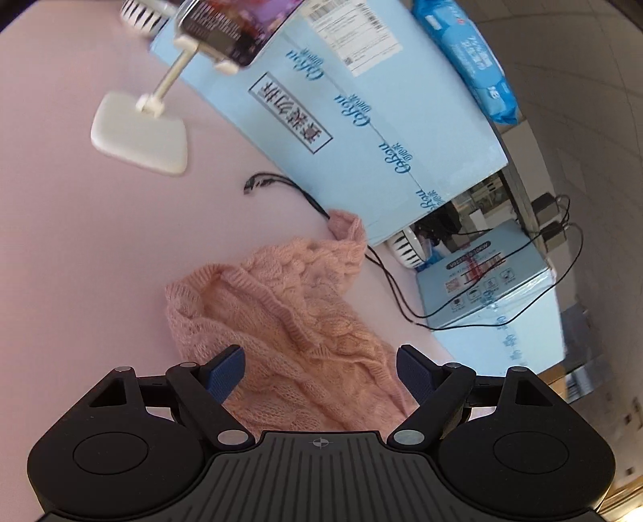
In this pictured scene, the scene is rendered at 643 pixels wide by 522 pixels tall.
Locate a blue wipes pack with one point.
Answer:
(466,52)

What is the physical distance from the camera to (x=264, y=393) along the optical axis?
179mm

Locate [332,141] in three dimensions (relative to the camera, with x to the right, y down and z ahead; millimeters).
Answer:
(14, -178, 363)

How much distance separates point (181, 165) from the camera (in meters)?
0.23

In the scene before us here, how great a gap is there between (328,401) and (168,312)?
0.439 feet

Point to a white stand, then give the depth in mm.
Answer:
(140,136), 200 mm

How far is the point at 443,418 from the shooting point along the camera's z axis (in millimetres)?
67

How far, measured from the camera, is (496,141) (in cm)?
32.7

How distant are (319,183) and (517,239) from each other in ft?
1.39

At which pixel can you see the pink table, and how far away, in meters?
(80, 249), 0.132 meters

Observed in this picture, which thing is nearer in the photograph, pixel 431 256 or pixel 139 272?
pixel 139 272

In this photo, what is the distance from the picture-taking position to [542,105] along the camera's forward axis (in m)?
2.34

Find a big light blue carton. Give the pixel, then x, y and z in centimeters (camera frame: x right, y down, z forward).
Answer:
[361,133], at (5.1, -18.5, 35.1)

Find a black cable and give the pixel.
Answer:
(311, 200)

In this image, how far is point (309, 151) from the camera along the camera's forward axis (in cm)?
37.5

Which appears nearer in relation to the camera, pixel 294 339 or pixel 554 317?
pixel 294 339

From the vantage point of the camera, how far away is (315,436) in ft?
0.20

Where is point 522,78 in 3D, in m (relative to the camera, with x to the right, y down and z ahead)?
(2.360, -2.340, 2.327)

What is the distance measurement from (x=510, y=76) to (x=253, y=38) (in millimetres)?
4148

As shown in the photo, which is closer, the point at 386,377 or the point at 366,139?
the point at 386,377

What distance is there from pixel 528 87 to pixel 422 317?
371.3cm

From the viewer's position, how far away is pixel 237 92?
32.3 cm

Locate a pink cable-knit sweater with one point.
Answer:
(305, 321)
